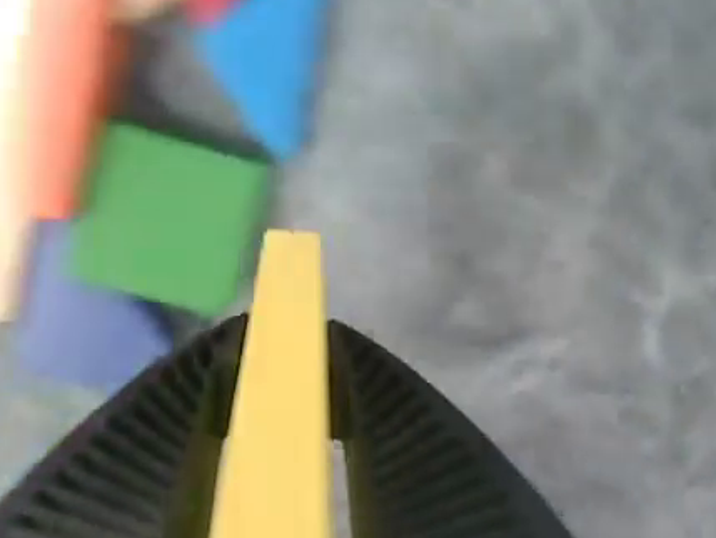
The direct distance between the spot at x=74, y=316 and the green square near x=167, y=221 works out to 3.3 centimeters.
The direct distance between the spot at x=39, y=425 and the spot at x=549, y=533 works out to 14.9 centimeters.
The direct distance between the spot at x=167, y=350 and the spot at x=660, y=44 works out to 13.1 centimeters.
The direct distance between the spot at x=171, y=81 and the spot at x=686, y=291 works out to 13.4 centimeters.
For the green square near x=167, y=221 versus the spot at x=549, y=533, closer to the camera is the spot at x=549, y=533.
